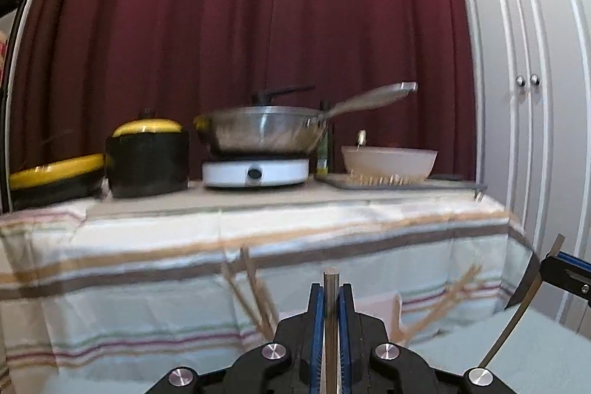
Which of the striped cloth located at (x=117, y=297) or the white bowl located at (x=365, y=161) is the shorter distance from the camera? striped cloth
